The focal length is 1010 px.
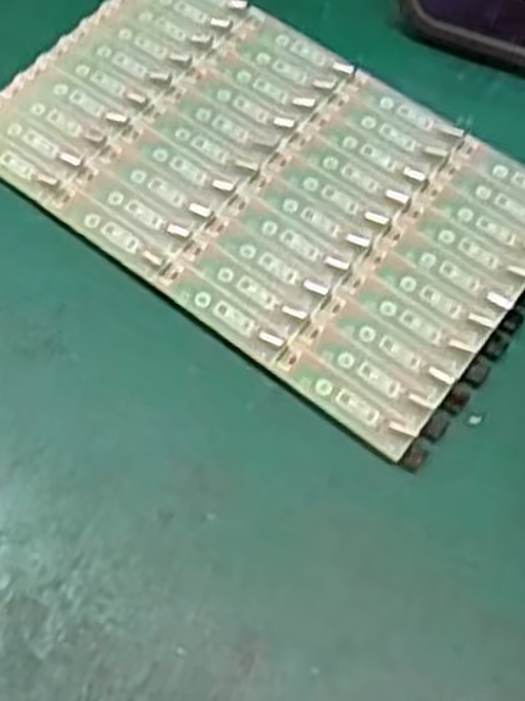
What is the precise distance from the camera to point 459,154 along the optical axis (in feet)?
0.78

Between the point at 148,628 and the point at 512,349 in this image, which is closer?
the point at 148,628

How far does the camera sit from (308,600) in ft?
0.64

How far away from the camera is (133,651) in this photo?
0.19 m

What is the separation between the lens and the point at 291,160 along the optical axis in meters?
0.23

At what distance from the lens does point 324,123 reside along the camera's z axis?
23.9 cm

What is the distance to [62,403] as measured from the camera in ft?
0.68

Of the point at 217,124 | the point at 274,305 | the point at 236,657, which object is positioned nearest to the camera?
the point at 236,657

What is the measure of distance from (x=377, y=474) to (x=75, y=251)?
0.08 metres

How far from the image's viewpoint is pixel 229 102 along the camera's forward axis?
0.24 meters

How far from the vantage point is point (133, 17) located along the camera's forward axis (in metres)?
0.25

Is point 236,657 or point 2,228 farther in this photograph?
point 2,228

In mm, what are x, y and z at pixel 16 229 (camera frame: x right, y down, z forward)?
(-56, -27, 223)

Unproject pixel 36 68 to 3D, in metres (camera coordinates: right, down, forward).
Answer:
(-0.056, -0.070, 0.241)

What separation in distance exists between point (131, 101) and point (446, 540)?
12.4 centimetres

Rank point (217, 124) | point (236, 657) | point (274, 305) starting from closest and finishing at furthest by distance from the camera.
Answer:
point (236, 657) → point (274, 305) → point (217, 124)

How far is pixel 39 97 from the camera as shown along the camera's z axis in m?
0.24

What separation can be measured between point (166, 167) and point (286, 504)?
0.270 feet

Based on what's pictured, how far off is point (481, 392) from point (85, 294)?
0.09m

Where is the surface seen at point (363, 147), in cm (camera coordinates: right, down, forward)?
(2.4, -4.8, 23.8)

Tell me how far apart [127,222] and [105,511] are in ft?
0.21

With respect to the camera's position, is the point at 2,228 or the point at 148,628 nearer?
the point at 148,628

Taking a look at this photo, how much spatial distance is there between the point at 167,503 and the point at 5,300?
0.06m
